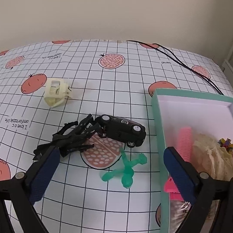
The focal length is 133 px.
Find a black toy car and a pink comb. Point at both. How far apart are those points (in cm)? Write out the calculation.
Black toy car: at (122, 130), depth ≈ 17.1 cm
Pink comb: at (185, 141), depth ≈ 15.6 cm
Difference in the image plane ≈ 8.6 cm
Depth difference = 17.1 - 15.6 = 1.5 cm
Total distance = sqrt(difference in the image plane^2 + depth difference^2) = sqrt(8.6^2 + 1.5^2) = 8.7 cm
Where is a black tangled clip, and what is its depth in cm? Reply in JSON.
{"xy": [68, 139], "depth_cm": 16.0}
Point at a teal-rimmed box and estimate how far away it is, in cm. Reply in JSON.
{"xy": [157, 118], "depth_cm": 19.2}
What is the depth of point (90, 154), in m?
0.178
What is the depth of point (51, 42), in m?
0.361
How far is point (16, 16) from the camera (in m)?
0.311
